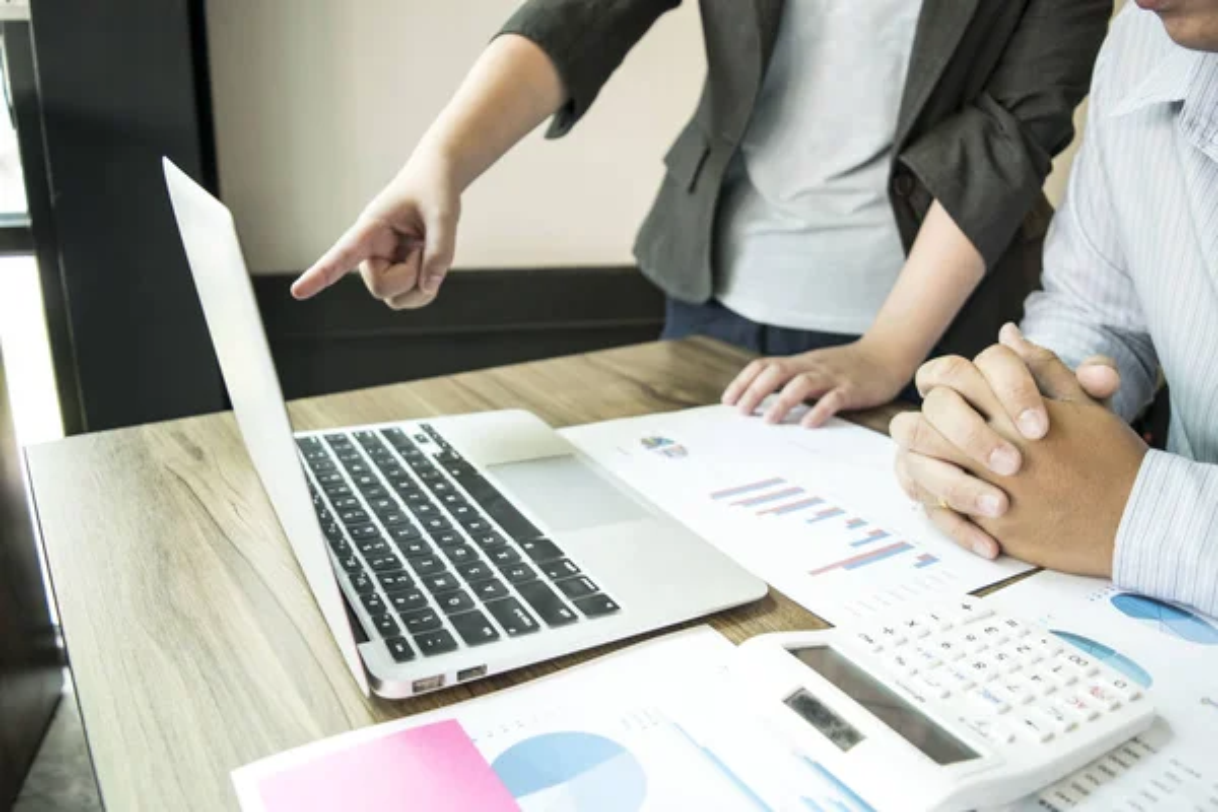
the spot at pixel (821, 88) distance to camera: 1.02 metres
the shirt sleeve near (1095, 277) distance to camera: 0.92 metres
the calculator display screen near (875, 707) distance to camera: 0.53 metres
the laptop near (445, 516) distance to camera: 0.70 metres
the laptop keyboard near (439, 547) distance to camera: 0.67 metres
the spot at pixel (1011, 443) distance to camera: 0.70 metres
